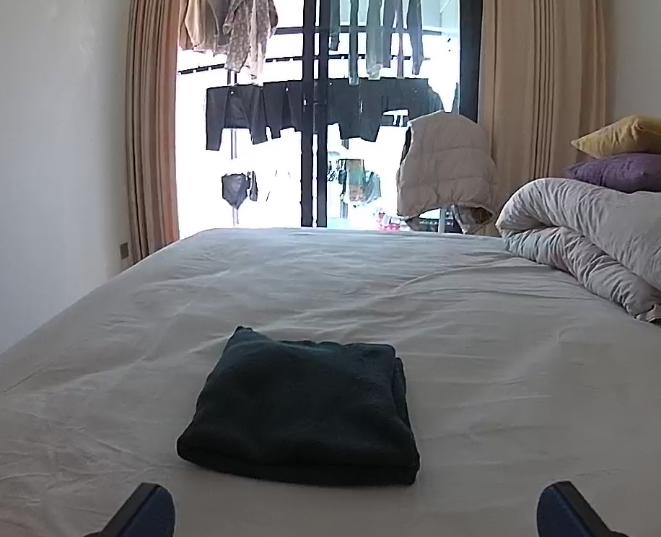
[request] point (466,478) vs point (100,256), which is further away
[reply] Point (100,256).
[request] Which one is deeper in the image, point (320,349) or point (120,415)?
[reply] Point (320,349).
[request] depth check: point (457,480) vs point (134,40), which is farther
[reply] Point (134,40).
[request] How far from the camera would you say point (452,207) is?
[reply] 93.1 inches.
